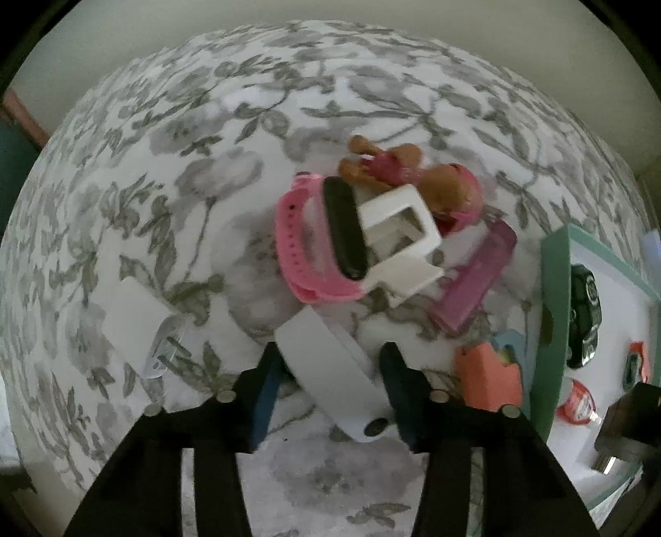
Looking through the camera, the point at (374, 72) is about 17.2cm away.
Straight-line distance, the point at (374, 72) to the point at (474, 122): 10.1cm.
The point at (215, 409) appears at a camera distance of 7.0cm.
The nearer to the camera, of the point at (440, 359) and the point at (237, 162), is the point at (440, 359).
